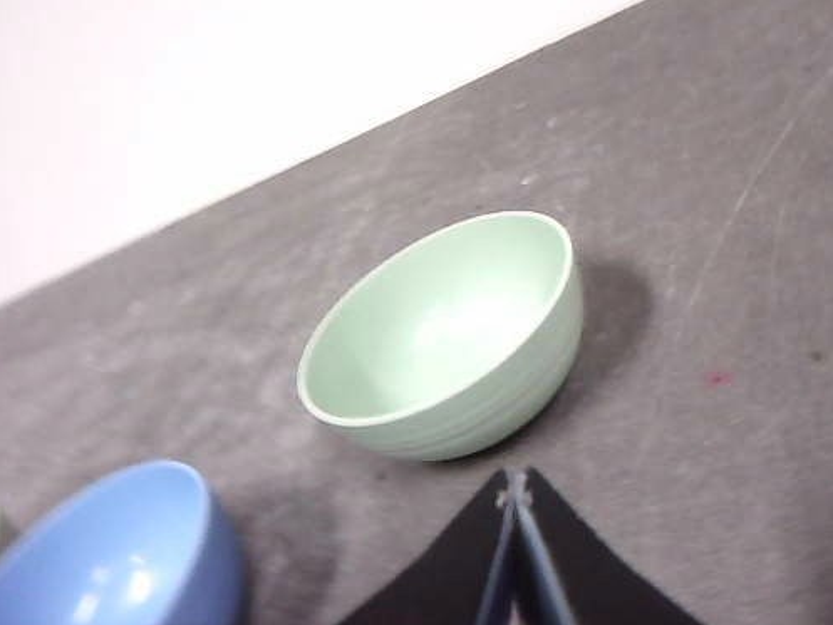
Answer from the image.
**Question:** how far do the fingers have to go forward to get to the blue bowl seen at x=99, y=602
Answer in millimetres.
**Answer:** The blue bowl seen at x=99, y=602: 170 mm.

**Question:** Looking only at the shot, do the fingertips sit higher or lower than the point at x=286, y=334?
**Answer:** The fingertips are lower in the shot.

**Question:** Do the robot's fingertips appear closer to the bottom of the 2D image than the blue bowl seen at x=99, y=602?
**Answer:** No.

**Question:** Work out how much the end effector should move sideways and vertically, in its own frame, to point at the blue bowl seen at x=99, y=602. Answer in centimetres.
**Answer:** Aligning the claw with the blue bowl seen at x=99, y=602 in the gripper's frame takes 19.3 cm to the left and 16.8 cm down.

